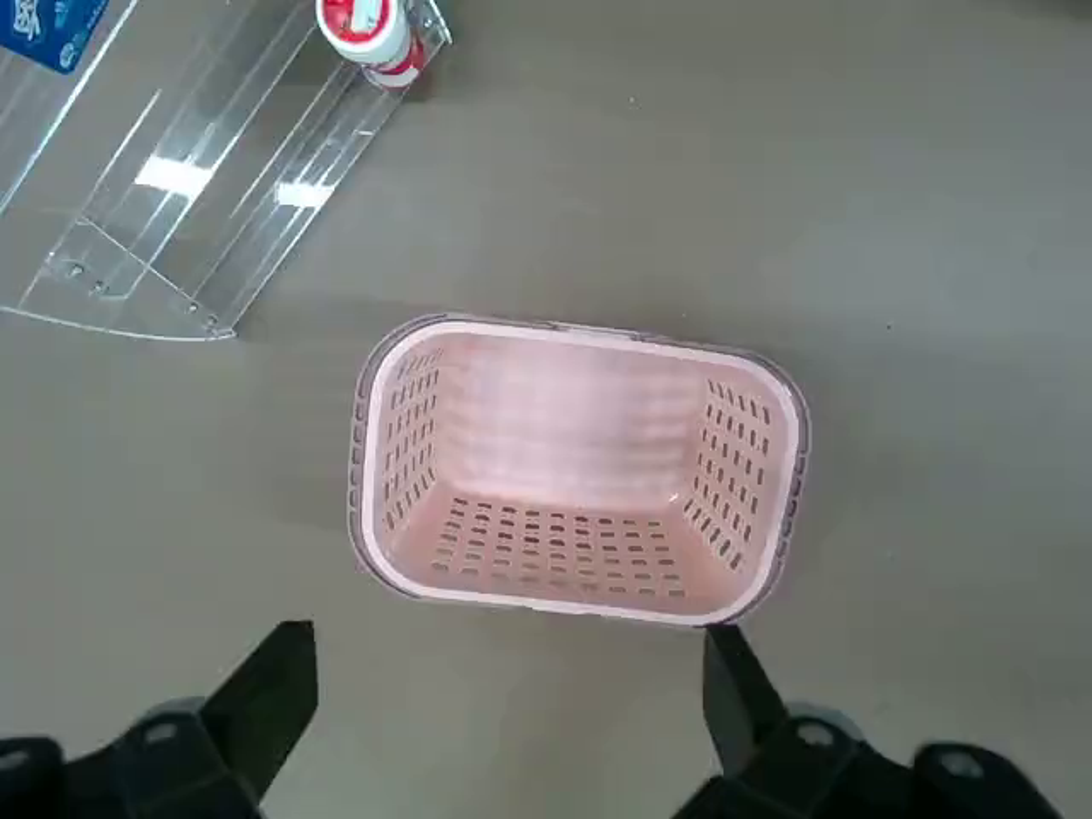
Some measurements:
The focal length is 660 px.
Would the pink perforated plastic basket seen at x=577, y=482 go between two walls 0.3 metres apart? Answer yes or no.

yes

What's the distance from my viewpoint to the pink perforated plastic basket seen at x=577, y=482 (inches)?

~24.2 inches

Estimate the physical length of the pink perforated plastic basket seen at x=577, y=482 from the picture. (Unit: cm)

~29.8 centimetres

